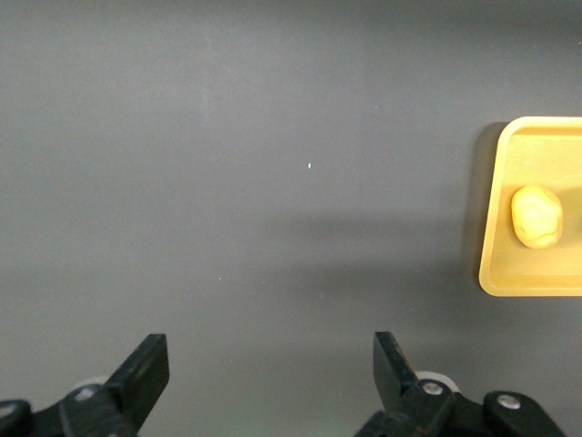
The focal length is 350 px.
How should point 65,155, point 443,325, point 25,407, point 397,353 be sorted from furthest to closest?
1. point 443,325
2. point 65,155
3. point 397,353
4. point 25,407

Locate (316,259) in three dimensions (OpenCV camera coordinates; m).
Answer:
(0.034, 0.057, 0.542)

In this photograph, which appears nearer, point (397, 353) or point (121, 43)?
point (397, 353)

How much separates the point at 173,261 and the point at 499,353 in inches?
22.02

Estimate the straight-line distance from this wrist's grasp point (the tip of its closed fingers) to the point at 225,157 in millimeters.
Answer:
382

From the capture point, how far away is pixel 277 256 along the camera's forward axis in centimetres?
53.9

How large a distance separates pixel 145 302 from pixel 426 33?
0.566 meters

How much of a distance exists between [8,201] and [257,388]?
479 millimetres

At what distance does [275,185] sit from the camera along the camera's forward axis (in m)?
0.513

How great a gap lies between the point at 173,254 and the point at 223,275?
0.082 m

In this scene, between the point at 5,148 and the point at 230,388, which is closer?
the point at 5,148

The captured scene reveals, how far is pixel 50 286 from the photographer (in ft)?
1.773

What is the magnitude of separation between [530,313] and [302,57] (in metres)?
0.540

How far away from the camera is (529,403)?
0.315ft

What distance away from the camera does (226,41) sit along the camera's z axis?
46.6 centimetres

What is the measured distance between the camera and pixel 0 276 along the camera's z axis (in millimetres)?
534

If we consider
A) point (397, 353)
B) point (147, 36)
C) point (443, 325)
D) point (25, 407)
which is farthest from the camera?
point (443, 325)

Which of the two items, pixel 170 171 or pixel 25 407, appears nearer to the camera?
pixel 25 407

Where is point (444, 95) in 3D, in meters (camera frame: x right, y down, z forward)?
(0.210, -0.178, 0.489)

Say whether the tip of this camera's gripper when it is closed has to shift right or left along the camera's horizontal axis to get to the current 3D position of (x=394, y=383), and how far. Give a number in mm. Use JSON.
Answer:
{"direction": "right", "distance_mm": 44}

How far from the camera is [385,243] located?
539mm

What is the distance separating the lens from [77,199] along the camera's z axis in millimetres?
510

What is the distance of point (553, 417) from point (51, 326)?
87.1 centimetres

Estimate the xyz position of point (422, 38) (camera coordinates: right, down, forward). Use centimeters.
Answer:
(17.3, -24.8, 47.1)

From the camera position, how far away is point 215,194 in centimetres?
51.4

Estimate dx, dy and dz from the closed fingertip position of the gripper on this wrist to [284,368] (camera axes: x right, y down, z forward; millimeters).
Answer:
(-6, 181, 422)

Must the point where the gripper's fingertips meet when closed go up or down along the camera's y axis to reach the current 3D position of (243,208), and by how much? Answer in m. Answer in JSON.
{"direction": "up", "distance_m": 0.082}
